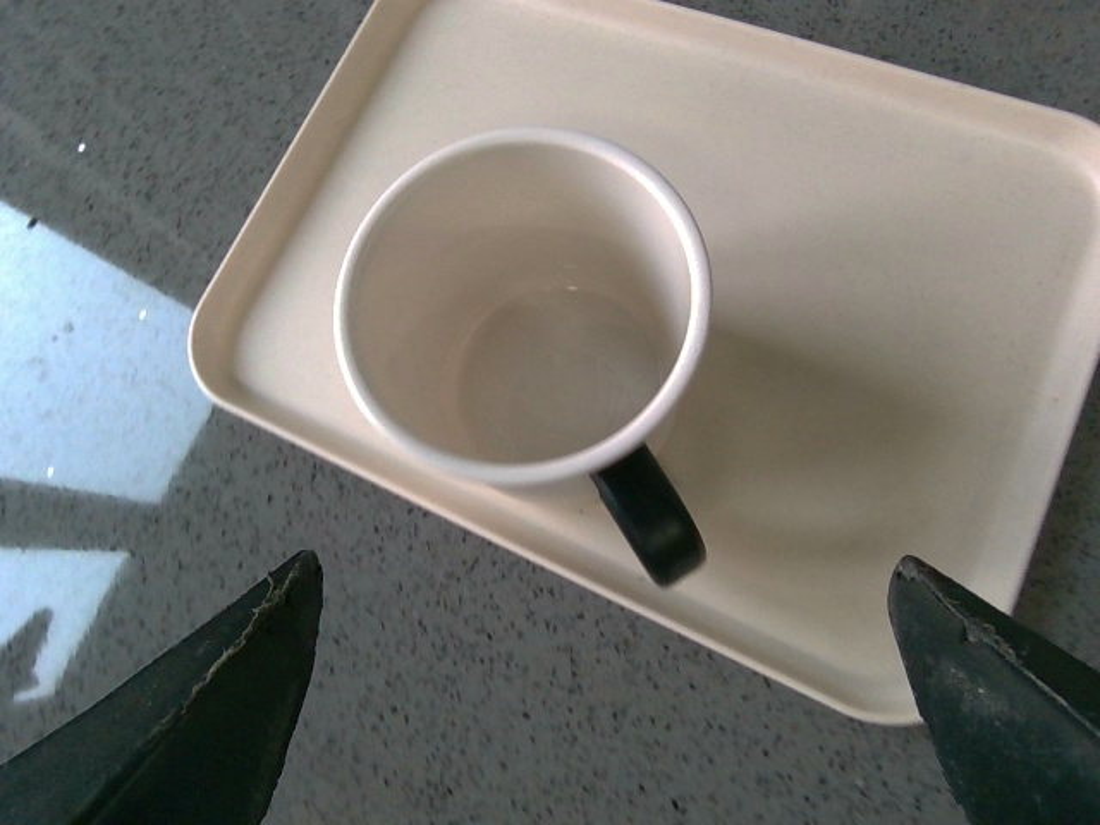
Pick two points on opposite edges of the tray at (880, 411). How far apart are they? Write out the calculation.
Actual span ≈ 31.0 cm
Edge pixels: (318, 101), (1059, 463)
Apparent span = √((1059 − 318)² + (463 − 101)²) = 825 px
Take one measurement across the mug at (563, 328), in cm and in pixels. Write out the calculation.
Actual span ≈ 8.9 cm
Edge pixels: (484, 484), (647, 164)
Apparent span = √((647 − 484)² + (484 − 164)²) = 359 px
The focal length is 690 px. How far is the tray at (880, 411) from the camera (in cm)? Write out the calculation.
Distance = focal length × actual span ÷ apparent span = 690 × 31.0 ÷ 825 = 25.9 cm
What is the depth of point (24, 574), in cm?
26.5
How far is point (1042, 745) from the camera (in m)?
0.073
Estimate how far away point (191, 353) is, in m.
0.263
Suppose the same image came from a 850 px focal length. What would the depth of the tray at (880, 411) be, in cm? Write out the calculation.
Distance = focal length × actual span ÷ apparent span = 850 × 31.0 ÷ 825 = 31.9 cm
